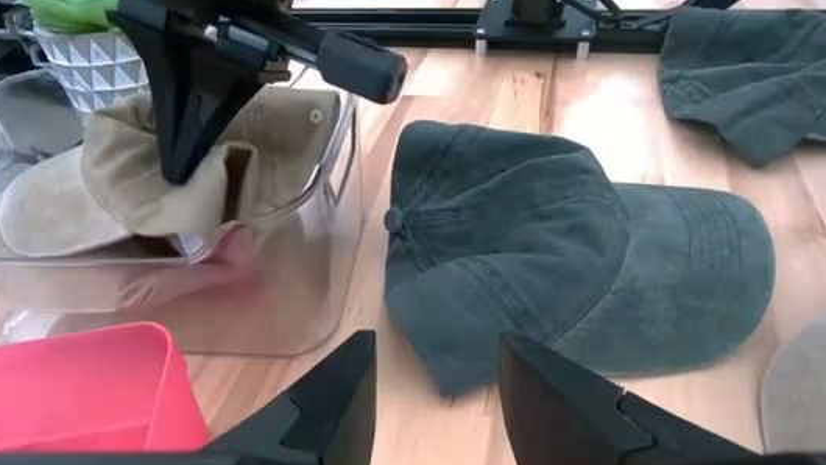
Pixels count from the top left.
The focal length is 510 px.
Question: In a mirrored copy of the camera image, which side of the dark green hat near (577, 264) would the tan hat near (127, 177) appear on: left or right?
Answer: right

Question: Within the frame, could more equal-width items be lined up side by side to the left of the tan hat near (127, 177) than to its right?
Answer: no

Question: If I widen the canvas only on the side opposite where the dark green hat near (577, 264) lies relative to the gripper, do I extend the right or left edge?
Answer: left

